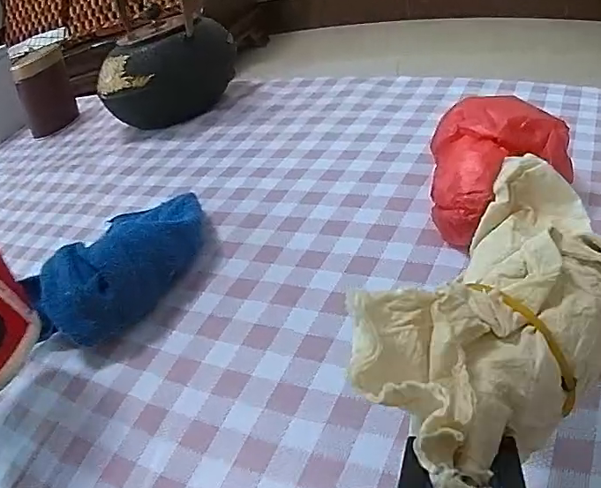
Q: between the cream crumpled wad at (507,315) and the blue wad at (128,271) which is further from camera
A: the blue wad
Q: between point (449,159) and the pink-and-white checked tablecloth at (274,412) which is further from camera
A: point (449,159)
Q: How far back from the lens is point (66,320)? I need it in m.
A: about 0.260 metres
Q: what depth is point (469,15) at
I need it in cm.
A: about 237.2 centimetres
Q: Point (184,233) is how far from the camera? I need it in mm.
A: about 303 millimetres
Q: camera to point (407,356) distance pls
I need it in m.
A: about 0.114 metres
